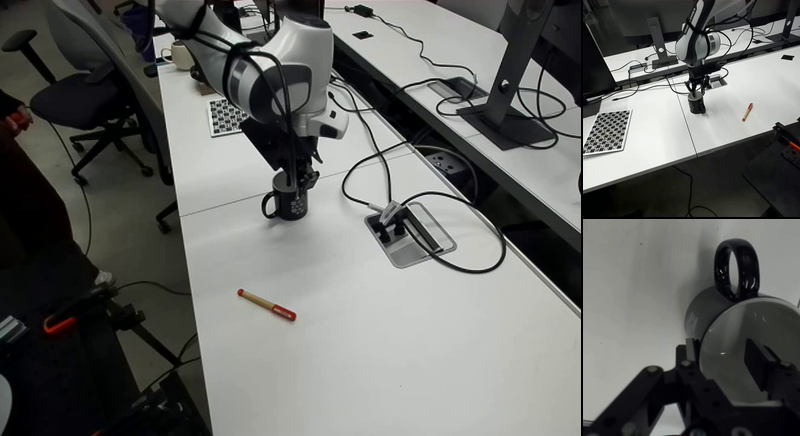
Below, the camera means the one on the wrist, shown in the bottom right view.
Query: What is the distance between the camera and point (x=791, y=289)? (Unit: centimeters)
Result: 24.9 centimetres.
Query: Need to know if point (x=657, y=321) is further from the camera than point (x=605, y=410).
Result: Yes.
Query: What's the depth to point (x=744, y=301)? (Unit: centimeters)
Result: 15.6 centimetres.
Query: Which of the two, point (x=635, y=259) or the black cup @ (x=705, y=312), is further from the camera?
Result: Point (x=635, y=259).
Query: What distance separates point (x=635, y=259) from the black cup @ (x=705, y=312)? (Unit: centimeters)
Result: 9.8 centimetres.
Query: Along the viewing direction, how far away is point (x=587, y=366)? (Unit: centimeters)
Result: 24.4 centimetres.
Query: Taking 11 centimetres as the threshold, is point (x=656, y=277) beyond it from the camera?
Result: Yes.
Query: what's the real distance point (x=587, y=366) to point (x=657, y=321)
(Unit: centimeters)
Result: 9.4 centimetres.
